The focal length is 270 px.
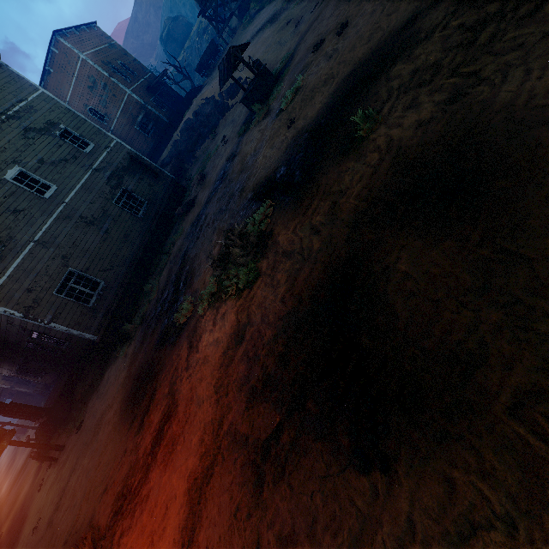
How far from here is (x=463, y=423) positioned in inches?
80.2

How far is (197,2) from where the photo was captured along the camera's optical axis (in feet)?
86.4

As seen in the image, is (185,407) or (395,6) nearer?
(185,407)

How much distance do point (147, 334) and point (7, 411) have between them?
10468mm

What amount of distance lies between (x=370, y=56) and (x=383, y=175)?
4140mm

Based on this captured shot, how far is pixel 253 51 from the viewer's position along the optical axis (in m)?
19.8

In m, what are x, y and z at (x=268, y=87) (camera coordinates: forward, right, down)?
(12.73, -0.26, -8.66)

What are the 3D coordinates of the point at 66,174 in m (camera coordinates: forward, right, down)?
(14.32, -10.85, -5.21)

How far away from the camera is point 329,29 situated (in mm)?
9562

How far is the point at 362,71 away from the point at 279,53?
514 inches

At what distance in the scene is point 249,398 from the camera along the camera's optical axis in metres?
4.05

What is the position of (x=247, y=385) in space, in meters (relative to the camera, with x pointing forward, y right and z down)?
(4.21, -0.41, 1.70)

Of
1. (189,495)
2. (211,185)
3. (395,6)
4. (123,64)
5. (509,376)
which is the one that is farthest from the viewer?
(123,64)

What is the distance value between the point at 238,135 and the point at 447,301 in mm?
13679

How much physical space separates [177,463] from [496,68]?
23.8 ft

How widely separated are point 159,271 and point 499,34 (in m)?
13.7

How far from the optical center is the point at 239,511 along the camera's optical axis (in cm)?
325

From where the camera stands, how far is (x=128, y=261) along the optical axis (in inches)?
578

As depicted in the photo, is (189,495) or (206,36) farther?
(206,36)

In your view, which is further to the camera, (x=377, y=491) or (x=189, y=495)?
(x=189, y=495)

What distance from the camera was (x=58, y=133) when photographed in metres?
14.9

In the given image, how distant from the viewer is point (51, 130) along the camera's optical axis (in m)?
14.7

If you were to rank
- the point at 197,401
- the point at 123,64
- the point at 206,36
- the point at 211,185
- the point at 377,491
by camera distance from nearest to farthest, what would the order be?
the point at 377,491 < the point at 197,401 < the point at 211,185 < the point at 123,64 < the point at 206,36
